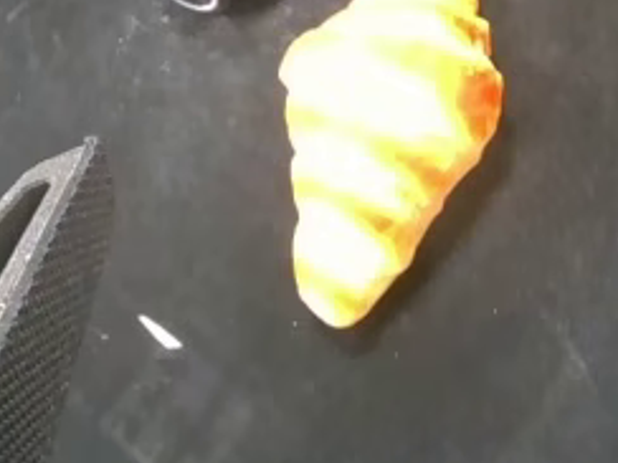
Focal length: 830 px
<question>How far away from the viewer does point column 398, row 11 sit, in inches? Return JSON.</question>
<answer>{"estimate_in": 11.7}</answer>
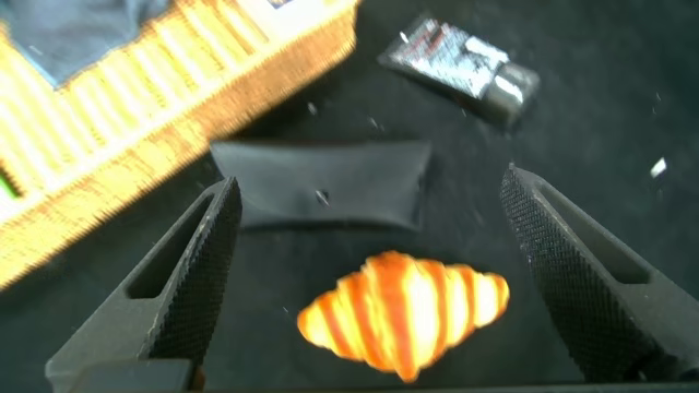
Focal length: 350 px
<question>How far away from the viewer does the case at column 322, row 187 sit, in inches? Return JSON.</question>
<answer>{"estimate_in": 10.4}</answer>
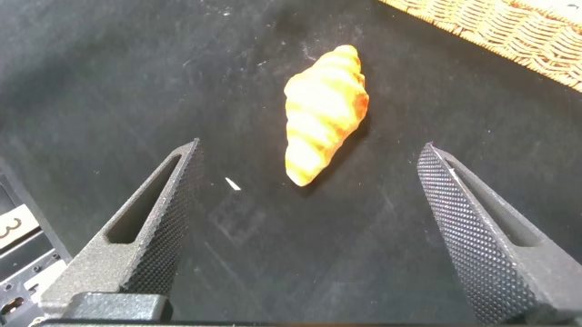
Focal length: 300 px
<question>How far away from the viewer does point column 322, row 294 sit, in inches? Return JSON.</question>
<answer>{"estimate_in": 10.5}</answer>
